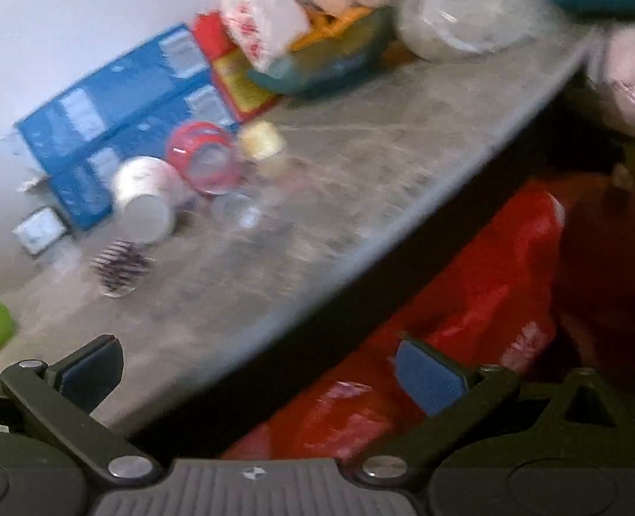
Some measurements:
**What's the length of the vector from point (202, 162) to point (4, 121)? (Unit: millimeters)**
618mm

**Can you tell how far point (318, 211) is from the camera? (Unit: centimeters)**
Its depth is about 27.8cm.

